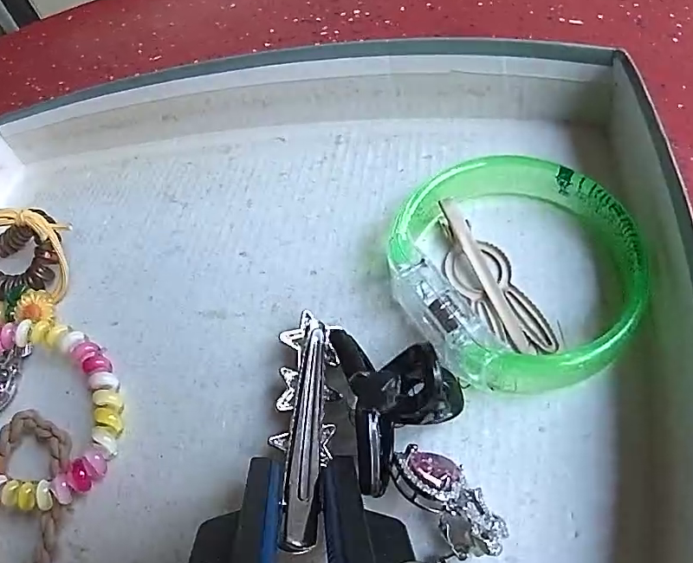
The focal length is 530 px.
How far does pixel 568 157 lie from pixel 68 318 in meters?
0.189

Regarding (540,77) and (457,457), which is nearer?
(457,457)

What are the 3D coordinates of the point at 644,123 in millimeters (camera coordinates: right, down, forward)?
(92, -51, 141)

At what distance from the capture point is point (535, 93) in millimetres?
178

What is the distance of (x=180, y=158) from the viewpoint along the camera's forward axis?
0.700 feet

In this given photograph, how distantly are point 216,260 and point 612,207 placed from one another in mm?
128

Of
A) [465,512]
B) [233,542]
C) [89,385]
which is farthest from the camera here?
[89,385]

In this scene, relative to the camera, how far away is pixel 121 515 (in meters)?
0.131

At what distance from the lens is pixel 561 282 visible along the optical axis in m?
0.147

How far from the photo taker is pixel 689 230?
0.375 feet

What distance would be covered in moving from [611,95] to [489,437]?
129 mm

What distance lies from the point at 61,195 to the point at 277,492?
0.607 ft

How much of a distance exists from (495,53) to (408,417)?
0.419ft

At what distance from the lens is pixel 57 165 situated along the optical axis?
0.237 metres

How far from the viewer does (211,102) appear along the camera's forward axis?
20.6 cm

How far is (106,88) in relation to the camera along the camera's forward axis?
0.206 meters

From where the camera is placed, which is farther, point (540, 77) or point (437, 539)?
point (540, 77)

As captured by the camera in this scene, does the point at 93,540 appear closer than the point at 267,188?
Yes

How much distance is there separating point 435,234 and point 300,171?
0.062 m

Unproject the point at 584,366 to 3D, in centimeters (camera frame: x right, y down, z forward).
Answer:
(5.9, 2.0, 12.1)

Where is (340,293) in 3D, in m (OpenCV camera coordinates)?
(-0.002, 0.003, 0.159)

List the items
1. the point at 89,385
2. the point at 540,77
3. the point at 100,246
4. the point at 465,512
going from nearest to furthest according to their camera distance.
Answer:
the point at 465,512 → the point at 89,385 → the point at 540,77 → the point at 100,246

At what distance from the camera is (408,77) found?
0.605ft
